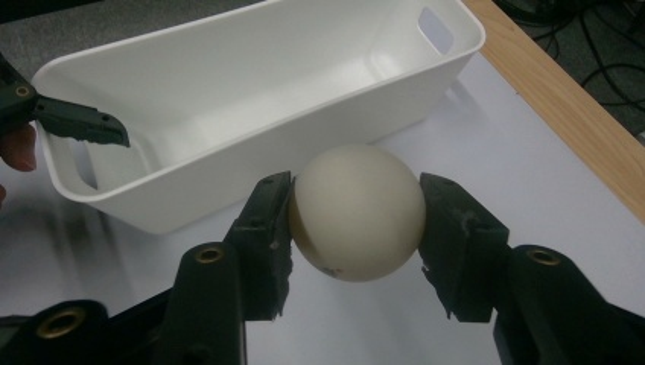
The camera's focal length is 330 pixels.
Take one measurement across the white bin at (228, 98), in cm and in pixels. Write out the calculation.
Physical size ≈ 26.5 cm
Edges: (47, 162), (482, 44)
Size in the image = √((482 - 47)² + (162 - 44)²) = 451 px
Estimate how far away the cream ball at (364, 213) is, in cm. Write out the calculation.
Physical size ≈ 3.8 cm
Edges: (289, 213), (425, 213)
Size in the image = 425 - 289 = 136 px
Depth = focal length · physical size / size in the image = 330 · 3.8 / 136 = 9.2 cm
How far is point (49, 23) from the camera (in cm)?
120.5
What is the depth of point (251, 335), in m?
0.23
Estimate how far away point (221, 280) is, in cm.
6.3
